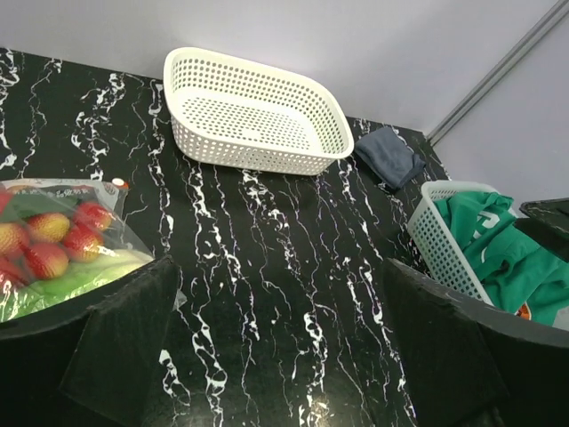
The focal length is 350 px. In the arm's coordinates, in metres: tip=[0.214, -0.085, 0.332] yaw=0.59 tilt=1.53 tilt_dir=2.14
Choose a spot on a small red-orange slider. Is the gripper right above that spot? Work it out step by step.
Small red-orange slider: pixel (118, 183)
Where the gripper would land: (168, 396)
Error right in the image ≈ -0.126 m
Error up in the image ≈ 0.264 m
Image right, in the arm's axes = (cos(yaw), sin(yaw)) = (cos(0.59), sin(0.59)) = (0.831, 0.556)
Image up, in the arm's axes = (-sin(yaw), cos(yaw)) = (-0.556, 0.831)
Move = error right × image right + error up × image up = -0.126 × (0.831, 0.556) + 0.264 × (-0.556, 0.831) = (-0.251, 0.149) m
Goal = tip + move = (0.214, -0.085) + (-0.251, 0.149) = (-0.037, 0.064) m
Distance to move = √((-0.251)² + 0.149²) = 0.292 m
Lined up (within 0.02 m)? 0.292 ≥ 0.02, so no
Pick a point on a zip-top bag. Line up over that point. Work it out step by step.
Zip-top bag: pixel (62, 267)
Where the gripper would land: (168, 396)
Error right in the image ≈ -0.131 m
Error up in the image ≈ 0.087 m
Image right, in the arm's axes = (cos(yaw), sin(yaw)) = (cos(0.59), sin(0.59)) = (0.831, 0.556)
Image up, in the arm's axes = (-sin(yaw), cos(yaw)) = (-0.556, 0.831)
Move = error right × image right + error up × image up = -0.131 × (0.831, 0.556) + 0.087 × (-0.556, 0.831) = (-0.157, -0.001) m
Goal = tip + move = (0.214, -0.085) + (-0.157, -0.001) = (0.057, -0.086) m
Distance to move = √((-0.157)² + (-0.001)²) = 0.157 m
Lined up before the move (within 0.02 m)? 0.157 ≥ 0.02, so no
